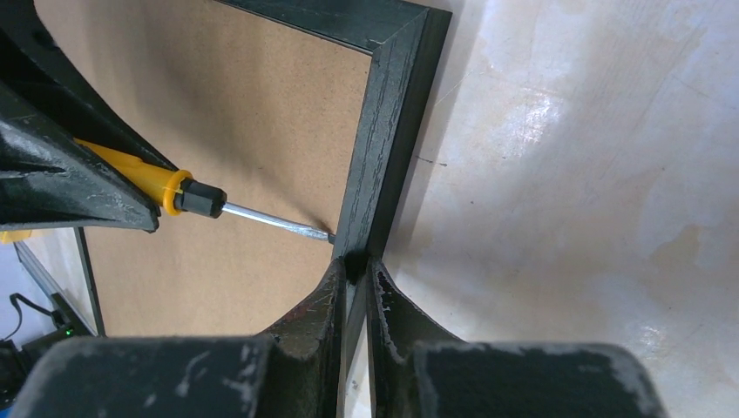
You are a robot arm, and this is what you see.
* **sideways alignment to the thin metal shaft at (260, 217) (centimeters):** left 4.4
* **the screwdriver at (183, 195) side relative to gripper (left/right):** left
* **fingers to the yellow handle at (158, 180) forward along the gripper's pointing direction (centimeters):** 2.4
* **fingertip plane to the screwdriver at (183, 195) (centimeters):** 2.0
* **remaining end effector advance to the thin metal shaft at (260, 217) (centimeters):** 2.3
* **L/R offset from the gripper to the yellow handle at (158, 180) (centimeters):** left 8.0
